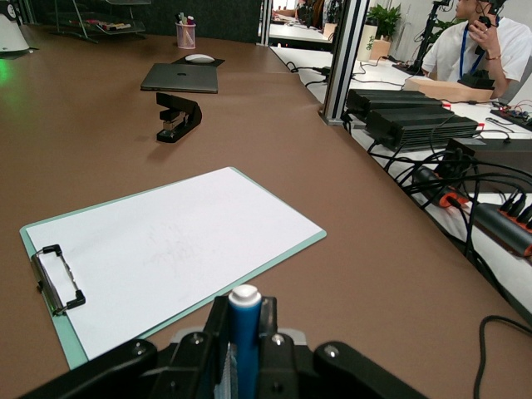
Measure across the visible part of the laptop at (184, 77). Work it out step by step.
Real span: about 21.1 cm
Edges: (146, 76), (216, 79)
Span in pixels = sqrt((216 - 146)^2 + (79 - 76)^2) = 70 px
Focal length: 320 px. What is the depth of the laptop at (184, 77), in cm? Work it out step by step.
Depth = focal length * real span / span in pixels = 320 * 21.1 / 70 = 96.5 cm
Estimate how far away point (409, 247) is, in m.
0.424
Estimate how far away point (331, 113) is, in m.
0.823
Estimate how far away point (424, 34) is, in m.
1.545
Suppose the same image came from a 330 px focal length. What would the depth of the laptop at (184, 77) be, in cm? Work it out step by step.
Depth = focal length * real span / span in pixels = 330 * 21.1 / 70 = 99.5 cm
